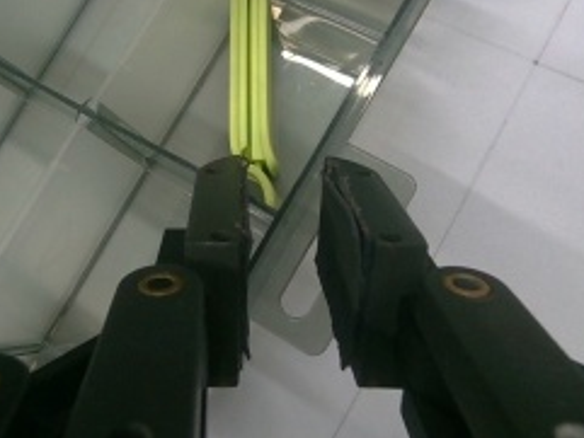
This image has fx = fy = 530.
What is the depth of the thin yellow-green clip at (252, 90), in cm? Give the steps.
True span ~ 1.1 cm
Edge pixels: (228, 92), (269, 90)
Span in the image = sqrt((269 - 228)**2 + (92 - 90)**2) = 41 px
Depth = focal length * true span / span in the image = 530 * 1.1 / 41 = 14.2 cm
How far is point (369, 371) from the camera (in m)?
0.08
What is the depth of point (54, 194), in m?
0.12
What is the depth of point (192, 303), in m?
0.07
